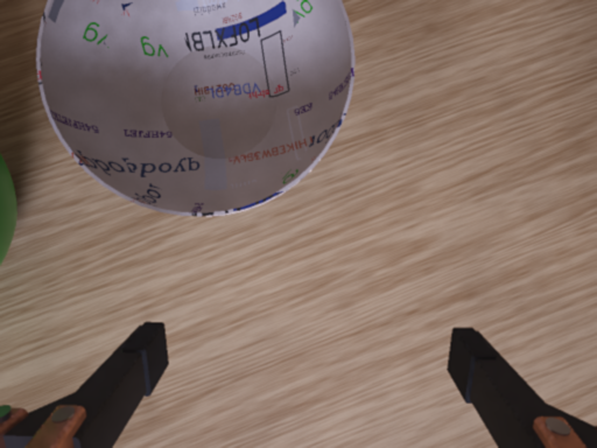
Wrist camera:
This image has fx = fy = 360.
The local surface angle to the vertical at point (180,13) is 50 degrees.
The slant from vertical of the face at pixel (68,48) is 15 degrees.
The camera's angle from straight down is 3 degrees.
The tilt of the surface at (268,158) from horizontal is 37 degrees.
